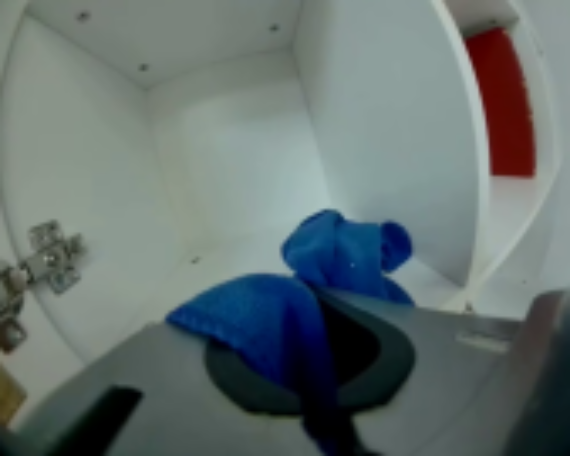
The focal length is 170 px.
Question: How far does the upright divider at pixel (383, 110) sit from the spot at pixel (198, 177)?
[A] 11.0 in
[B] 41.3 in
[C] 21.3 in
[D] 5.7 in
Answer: [A] 11.0 in

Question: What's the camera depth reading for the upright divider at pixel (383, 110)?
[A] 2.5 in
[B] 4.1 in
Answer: [B] 4.1 in

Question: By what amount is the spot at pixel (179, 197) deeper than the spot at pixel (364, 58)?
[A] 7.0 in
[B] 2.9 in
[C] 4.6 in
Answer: [A] 7.0 in

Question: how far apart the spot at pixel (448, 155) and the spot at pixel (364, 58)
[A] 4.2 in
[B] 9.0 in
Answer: [A] 4.2 in

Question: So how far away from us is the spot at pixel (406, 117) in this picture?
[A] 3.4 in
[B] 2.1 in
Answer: [A] 3.4 in

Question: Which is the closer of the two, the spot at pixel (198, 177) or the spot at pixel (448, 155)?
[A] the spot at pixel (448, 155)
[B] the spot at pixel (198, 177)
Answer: [A] the spot at pixel (448, 155)

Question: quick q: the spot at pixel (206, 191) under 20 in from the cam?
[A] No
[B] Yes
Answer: [B] Yes

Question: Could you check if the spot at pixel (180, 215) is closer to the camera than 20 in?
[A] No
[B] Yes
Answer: [B] Yes

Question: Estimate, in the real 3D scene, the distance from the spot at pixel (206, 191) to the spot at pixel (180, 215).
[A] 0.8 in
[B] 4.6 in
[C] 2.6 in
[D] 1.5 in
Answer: [C] 2.6 in

